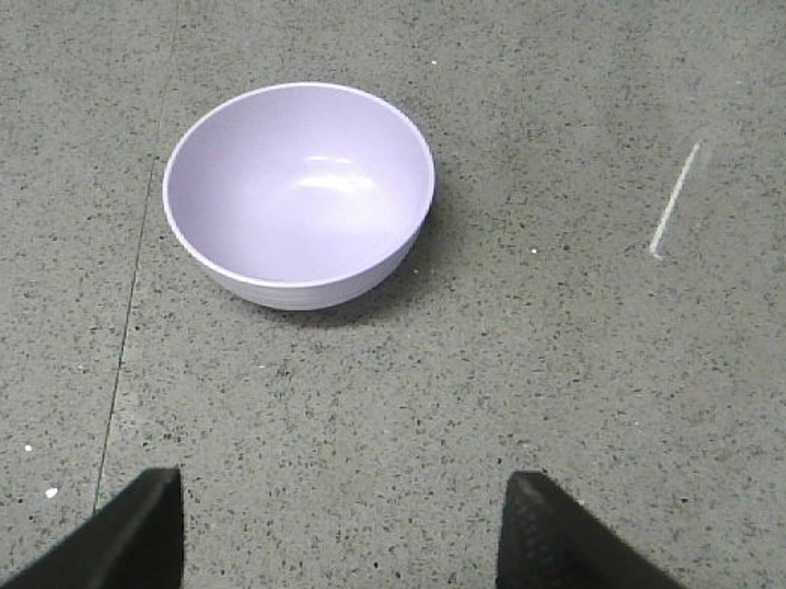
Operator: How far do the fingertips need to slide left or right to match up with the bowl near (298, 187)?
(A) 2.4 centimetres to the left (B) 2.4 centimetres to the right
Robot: A
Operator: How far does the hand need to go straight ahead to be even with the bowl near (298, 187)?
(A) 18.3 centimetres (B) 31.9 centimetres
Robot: B
